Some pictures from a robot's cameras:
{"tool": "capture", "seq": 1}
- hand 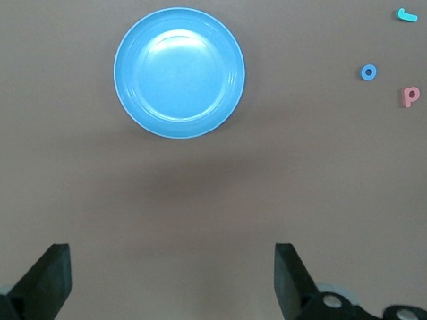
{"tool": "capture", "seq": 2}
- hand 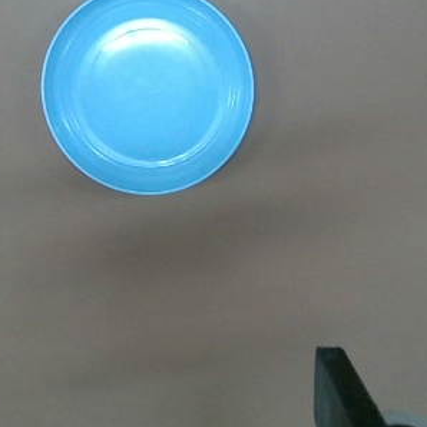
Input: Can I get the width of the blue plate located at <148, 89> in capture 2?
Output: 198 mm
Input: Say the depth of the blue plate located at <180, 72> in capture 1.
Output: 541 mm
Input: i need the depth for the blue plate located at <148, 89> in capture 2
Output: 535 mm
